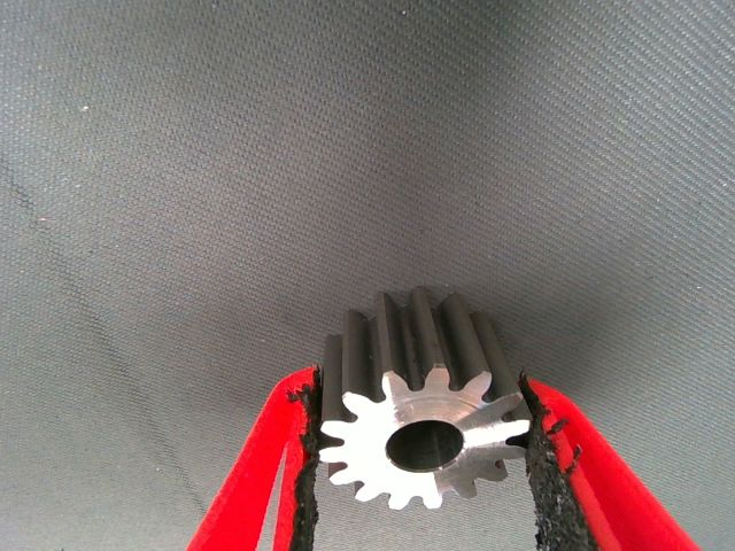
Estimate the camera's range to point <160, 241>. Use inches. 3.5
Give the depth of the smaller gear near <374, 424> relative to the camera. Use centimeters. 7.9
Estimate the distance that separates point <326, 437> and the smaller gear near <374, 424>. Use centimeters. 1.1
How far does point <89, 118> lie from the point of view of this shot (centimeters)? 7.6
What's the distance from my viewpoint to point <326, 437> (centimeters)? 8.3
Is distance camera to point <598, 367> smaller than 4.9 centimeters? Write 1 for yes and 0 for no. 0
